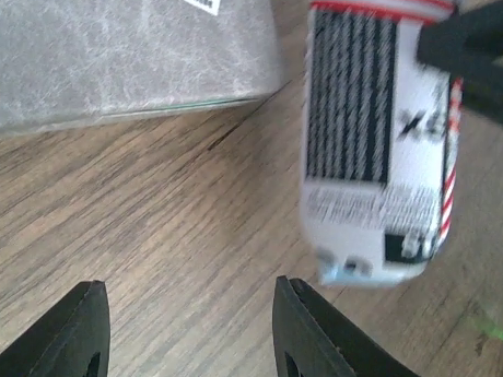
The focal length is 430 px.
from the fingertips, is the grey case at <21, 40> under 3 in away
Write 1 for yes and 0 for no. 0
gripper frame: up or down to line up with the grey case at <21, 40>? up
